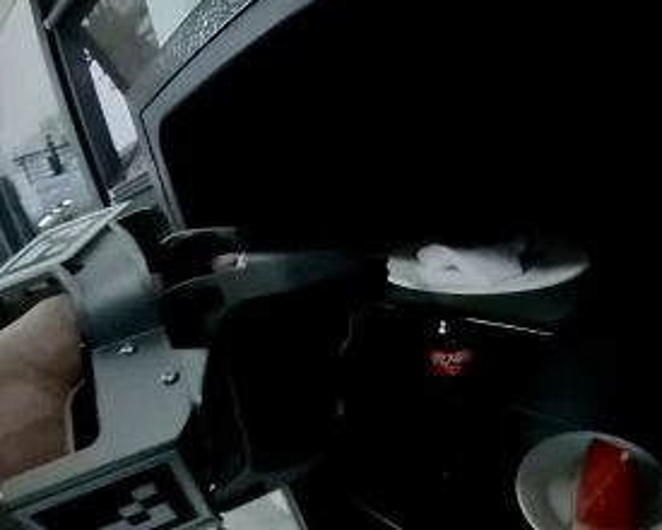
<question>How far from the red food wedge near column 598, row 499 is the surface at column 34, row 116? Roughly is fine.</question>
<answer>230 cm</answer>
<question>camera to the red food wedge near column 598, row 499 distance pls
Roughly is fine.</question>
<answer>19 cm</answer>
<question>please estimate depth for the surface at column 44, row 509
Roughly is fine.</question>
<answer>6 cm</answer>
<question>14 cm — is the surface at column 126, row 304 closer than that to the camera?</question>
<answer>Yes</answer>
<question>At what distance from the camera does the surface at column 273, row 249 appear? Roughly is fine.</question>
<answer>15 cm</answer>
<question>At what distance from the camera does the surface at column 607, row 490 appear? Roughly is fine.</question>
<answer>19 cm</answer>
